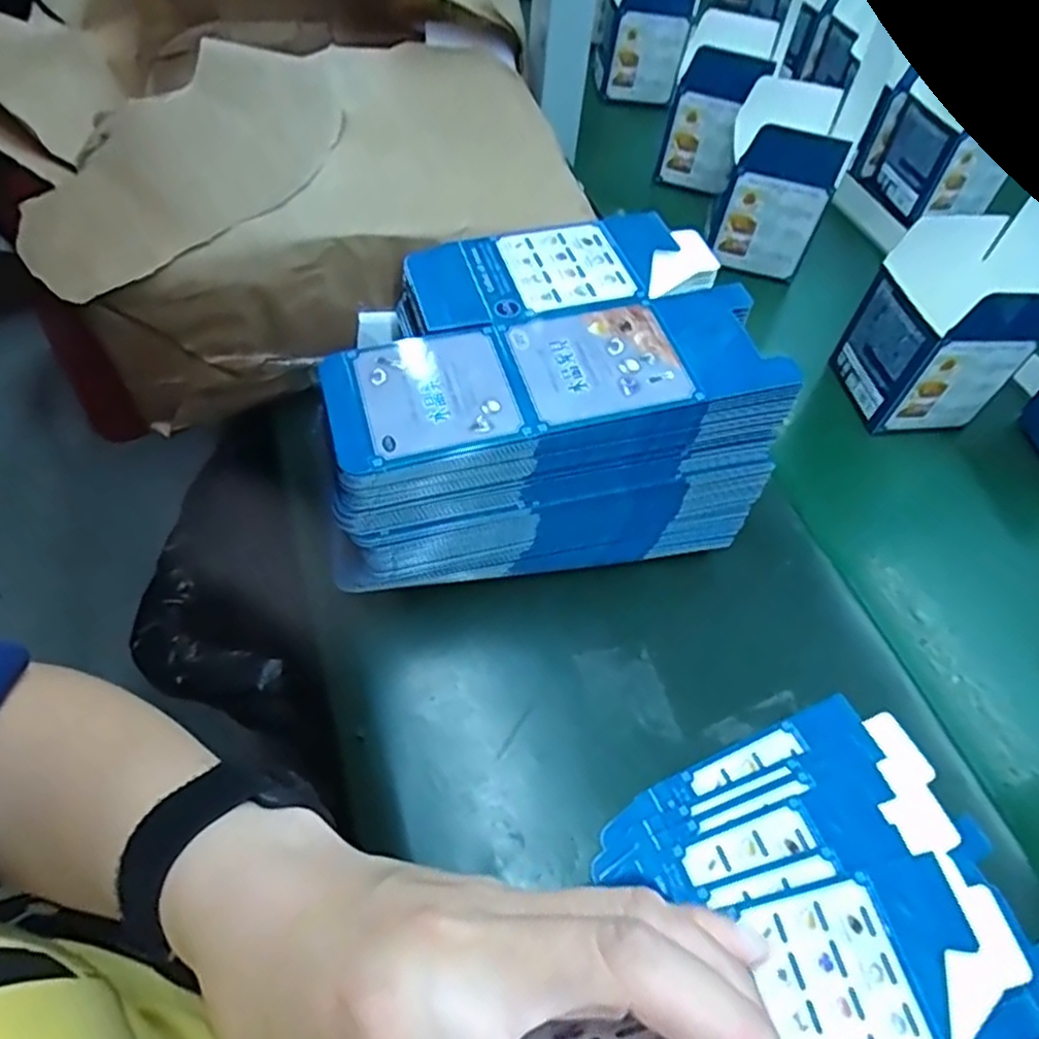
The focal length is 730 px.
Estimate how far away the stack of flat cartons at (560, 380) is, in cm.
44.5
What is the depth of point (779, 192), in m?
0.574
